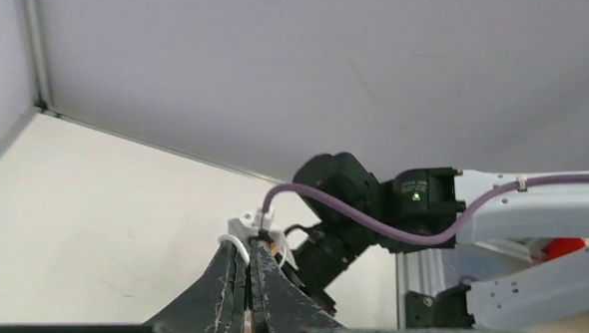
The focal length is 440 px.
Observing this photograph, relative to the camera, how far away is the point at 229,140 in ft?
2.708

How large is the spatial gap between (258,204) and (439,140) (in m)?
0.333

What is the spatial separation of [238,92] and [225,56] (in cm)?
6.9

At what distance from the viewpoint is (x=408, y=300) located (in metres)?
0.731

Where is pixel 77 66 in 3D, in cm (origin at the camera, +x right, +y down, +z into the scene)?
(-38.5, -17.8, 74.6)

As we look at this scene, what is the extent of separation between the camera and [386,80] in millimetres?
707

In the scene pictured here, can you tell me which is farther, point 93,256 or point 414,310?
point 414,310

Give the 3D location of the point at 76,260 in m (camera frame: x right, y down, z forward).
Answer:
(-0.320, 0.138, 0.600)

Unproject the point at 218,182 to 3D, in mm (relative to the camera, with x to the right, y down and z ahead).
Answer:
(-140, 30, 781)

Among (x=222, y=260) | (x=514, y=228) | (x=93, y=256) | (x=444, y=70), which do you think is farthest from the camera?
(x=444, y=70)

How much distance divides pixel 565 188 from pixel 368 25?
1.171 ft

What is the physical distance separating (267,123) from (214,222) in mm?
205

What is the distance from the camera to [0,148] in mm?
687

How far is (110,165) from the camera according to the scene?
28.81 inches

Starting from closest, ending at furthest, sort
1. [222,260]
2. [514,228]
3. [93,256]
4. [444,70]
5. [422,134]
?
[222,260] → [514,228] → [93,256] → [444,70] → [422,134]

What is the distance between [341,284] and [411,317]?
0.124 metres

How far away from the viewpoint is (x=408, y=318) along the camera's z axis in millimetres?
706

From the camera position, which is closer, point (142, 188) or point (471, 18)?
point (471, 18)

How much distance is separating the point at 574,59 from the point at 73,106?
0.834 metres

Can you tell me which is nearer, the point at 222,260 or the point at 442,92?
the point at 222,260

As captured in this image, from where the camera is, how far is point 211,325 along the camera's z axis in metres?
0.073

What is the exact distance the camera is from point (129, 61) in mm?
728

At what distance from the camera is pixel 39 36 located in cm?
70.9
